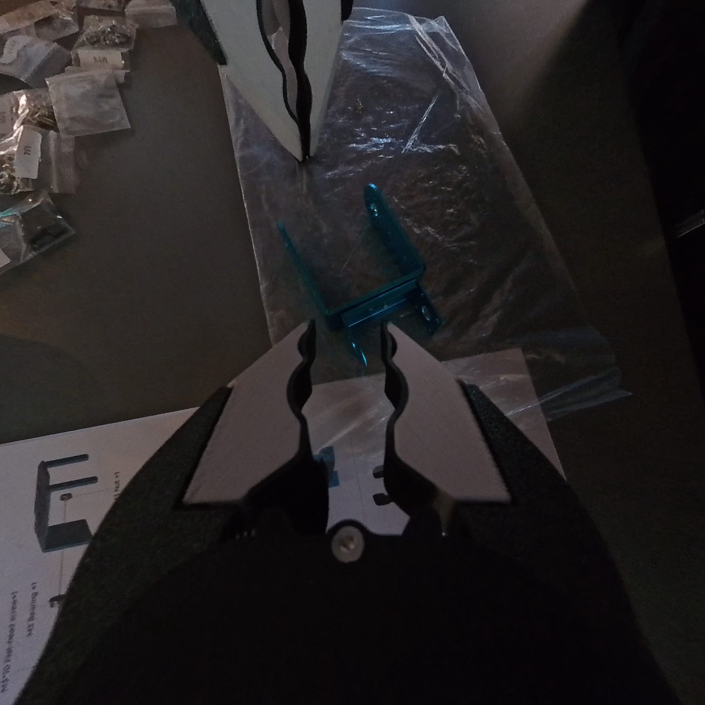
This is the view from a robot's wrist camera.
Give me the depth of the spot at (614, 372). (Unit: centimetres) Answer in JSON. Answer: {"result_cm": 16.0}
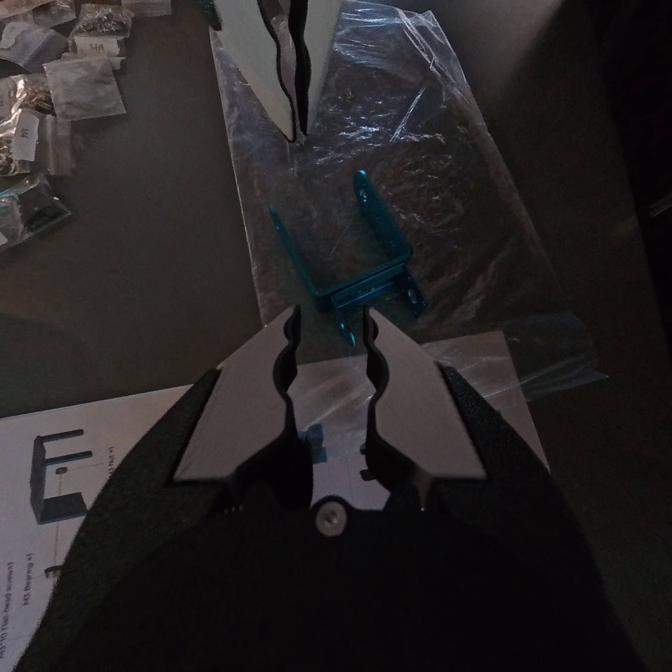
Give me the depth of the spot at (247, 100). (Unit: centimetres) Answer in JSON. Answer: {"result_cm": 19.9}
